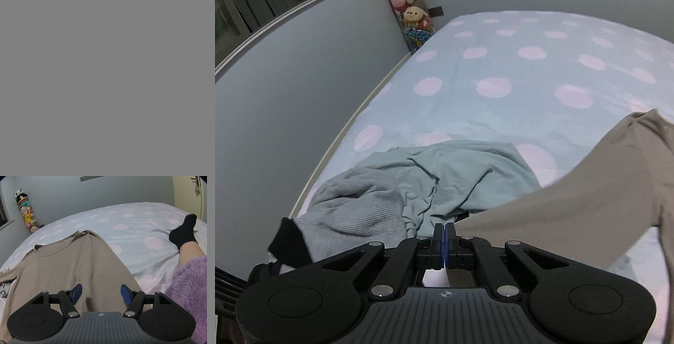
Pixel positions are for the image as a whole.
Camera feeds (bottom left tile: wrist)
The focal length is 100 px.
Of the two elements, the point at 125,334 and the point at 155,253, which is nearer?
the point at 125,334

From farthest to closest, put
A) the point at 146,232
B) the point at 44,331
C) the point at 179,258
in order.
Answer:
the point at 146,232 > the point at 179,258 > the point at 44,331

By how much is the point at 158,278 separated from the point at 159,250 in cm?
10.1

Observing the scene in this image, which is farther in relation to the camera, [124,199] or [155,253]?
[124,199]

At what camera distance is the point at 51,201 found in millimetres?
1330

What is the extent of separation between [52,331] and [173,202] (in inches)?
93.47

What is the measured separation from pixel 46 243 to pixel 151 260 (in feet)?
1.661

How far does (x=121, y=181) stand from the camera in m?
1.189

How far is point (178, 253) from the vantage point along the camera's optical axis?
0.727 feet

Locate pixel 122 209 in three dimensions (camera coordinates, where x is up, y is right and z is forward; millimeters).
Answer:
(412, 145, 657)

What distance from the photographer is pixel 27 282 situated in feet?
0.819

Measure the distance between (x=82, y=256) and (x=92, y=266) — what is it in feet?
0.202

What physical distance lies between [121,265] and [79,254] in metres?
0.144

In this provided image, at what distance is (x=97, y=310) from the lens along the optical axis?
0.164 metres

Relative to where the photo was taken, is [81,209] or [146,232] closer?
[146,232]

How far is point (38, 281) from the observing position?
0.805 ft

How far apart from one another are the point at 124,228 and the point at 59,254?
11.13 inches

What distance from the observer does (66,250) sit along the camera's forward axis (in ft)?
1.114

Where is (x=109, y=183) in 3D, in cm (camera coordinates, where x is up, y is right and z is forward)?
(136.2, 9.9, 121.3)

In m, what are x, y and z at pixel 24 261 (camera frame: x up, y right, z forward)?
(0.006, -0.401, 0.363)

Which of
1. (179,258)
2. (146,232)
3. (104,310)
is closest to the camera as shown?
(104,310)

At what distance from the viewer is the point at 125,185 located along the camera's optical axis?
123.0cm

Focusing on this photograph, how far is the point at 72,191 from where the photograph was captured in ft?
4.165
